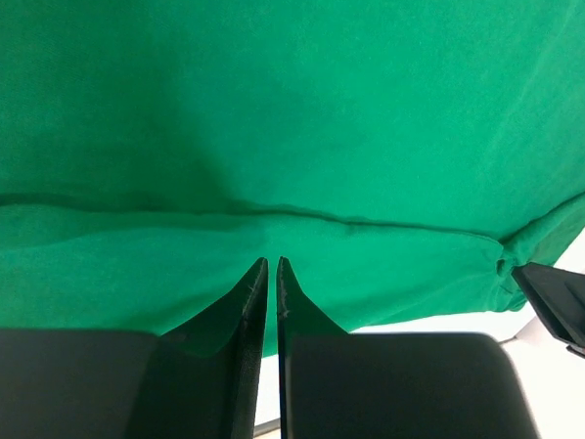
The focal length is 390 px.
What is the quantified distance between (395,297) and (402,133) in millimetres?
151

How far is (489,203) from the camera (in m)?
0.287

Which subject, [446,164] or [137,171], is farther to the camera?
[446,164]

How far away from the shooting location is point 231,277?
7.12 inches

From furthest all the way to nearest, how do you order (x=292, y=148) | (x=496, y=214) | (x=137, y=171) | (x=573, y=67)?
1. (x=496, y=214)
2. (x=573, y=67)
3. (x=292, y=148)
4. (x=137, y=171)

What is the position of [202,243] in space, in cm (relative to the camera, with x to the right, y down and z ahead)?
(-3.7, 1.0, 15.6)

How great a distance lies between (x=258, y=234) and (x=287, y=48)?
0.079m

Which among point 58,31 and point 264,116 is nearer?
point 58,31

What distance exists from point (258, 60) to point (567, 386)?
859mm

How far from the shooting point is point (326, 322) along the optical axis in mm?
87

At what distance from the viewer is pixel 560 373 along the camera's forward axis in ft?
2.351

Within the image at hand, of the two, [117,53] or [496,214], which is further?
[496,214]

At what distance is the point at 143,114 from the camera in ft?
0.374

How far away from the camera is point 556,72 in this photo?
22.0cm

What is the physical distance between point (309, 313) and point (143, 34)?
8.5cm

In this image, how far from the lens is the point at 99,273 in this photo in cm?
14.0

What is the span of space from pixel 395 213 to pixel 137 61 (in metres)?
0.164

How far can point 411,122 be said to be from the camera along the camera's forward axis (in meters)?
0.182

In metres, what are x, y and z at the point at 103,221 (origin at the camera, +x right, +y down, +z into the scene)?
(-0.063, 0.001, 0.127)

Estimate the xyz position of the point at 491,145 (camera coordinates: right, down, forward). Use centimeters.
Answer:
(12.1, -4.5, 23.4)

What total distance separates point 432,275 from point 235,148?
223 millimetres

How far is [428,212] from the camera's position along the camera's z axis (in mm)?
246

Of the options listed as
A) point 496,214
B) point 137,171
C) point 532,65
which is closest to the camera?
point 137,171
